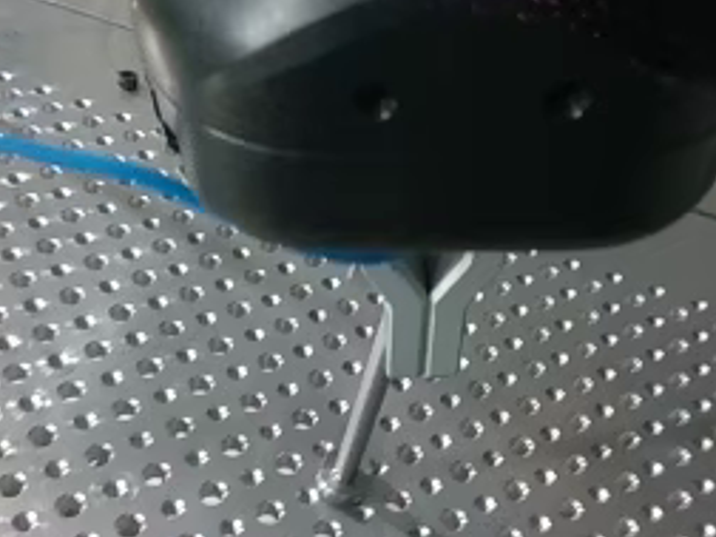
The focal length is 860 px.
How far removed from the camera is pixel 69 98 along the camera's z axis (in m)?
0.412

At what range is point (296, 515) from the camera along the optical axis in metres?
0.281

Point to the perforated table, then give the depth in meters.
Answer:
(29, 438), 0.284 meters

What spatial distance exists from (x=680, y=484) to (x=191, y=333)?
0.629 ft

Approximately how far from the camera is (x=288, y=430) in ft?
0.996

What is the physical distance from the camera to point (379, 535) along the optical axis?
28.2cm

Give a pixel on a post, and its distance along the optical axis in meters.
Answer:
[356,421], 0.263 meters

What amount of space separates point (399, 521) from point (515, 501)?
0.146ft

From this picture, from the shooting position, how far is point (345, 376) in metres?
0.325

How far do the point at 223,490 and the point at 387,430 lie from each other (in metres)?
0.067

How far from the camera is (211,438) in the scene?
0.969 ft

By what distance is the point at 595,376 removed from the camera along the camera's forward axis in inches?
13.79

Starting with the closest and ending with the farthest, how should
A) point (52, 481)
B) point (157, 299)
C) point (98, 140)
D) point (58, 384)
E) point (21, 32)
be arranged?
point (52, 481)
point (58, 384)
point (157, 299)
point (98, 140)
point (21, 32)

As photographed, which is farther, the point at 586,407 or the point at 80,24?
the point at 80,24

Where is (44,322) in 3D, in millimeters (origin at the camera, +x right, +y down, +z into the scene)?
(-115, 20, 317)

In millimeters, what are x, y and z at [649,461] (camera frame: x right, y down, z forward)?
(110, 73, 325)

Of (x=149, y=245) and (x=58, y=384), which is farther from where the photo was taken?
(x=149, y=245)

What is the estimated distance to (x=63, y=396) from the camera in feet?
0.991

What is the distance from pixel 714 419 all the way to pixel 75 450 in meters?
0.245
